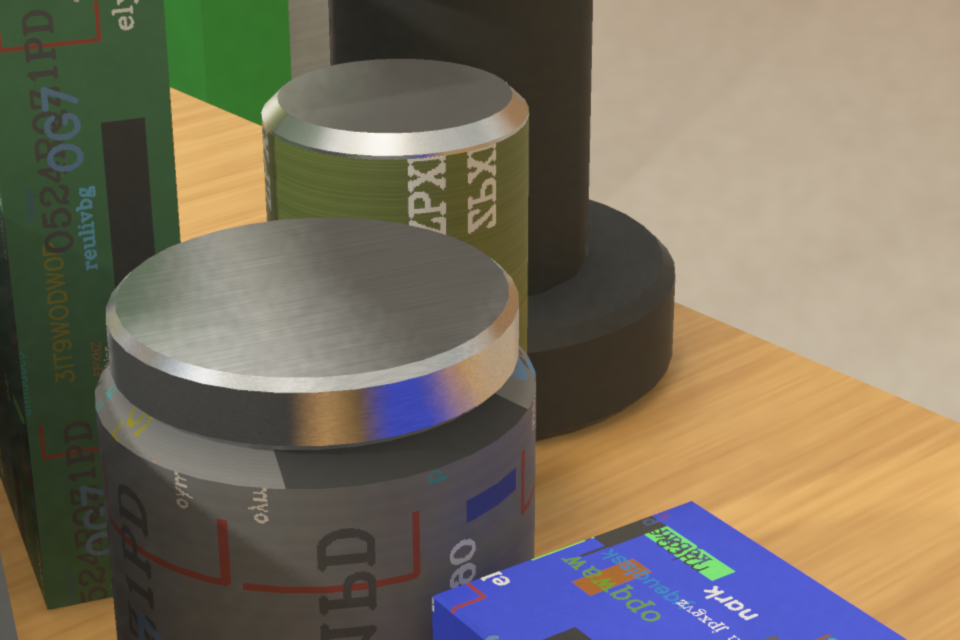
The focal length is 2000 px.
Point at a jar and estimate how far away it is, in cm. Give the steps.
Pixel: (312, 432)
Edge pixels: (97, 429), (535, 429)
Span in pixels = 535 - 97 = 438 px
Real span ≈ 8.6 cm
Distance from the camera = focal length * real span / span in pixels = 2000 * 8.6 / 438 = 39.3 cm
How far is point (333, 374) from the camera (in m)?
0.364
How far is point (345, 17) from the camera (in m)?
0.573
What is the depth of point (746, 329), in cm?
237.5
